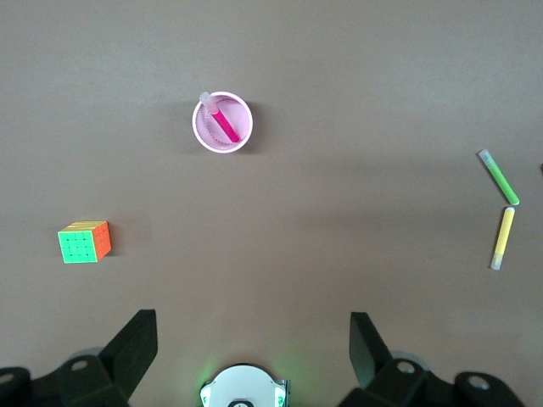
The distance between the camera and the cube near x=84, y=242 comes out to 57.0 centimeters.
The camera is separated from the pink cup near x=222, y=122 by 52.7 centimeters.
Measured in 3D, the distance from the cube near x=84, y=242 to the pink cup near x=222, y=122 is 32.0 centimeters.
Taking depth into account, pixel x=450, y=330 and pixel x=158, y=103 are 75.9 centimeters apart.
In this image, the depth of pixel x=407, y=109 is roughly 59.2 centimeters.
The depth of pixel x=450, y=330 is 71.8 centimeters.
